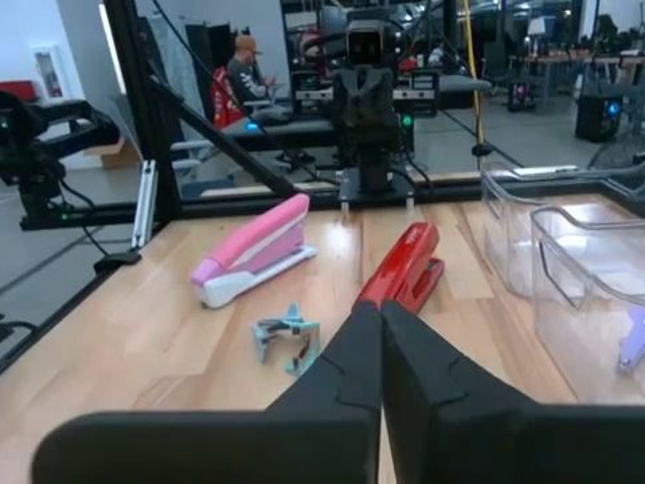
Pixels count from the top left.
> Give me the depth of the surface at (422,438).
67 mm
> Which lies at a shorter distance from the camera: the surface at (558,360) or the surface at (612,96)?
the surface at (558,360)
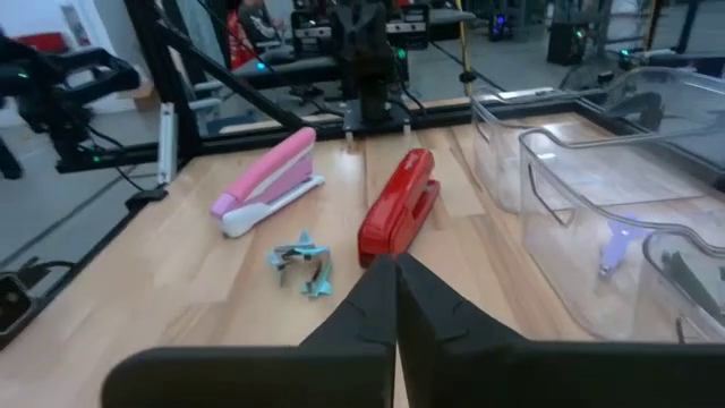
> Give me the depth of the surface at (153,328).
327 mm
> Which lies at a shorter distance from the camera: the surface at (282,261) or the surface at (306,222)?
the surface at (282,261)
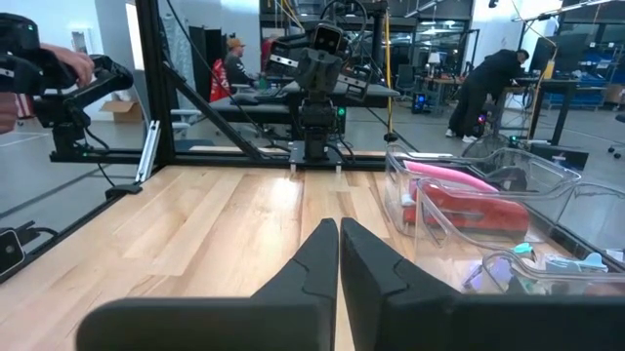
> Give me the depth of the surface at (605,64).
4634 mm
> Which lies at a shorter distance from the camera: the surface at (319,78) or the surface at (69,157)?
the surface at (319,78)
